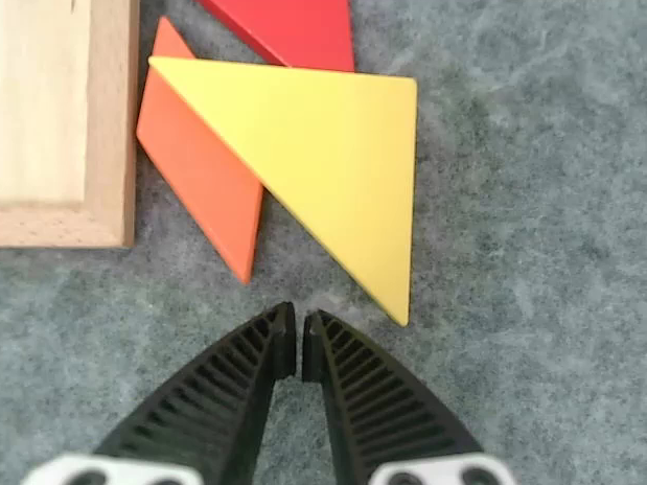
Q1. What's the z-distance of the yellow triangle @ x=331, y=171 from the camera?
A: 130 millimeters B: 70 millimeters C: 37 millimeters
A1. A

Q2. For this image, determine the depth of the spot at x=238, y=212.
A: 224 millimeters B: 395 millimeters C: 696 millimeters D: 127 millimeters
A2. D

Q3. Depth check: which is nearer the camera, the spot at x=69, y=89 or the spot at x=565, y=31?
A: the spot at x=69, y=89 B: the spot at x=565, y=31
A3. A

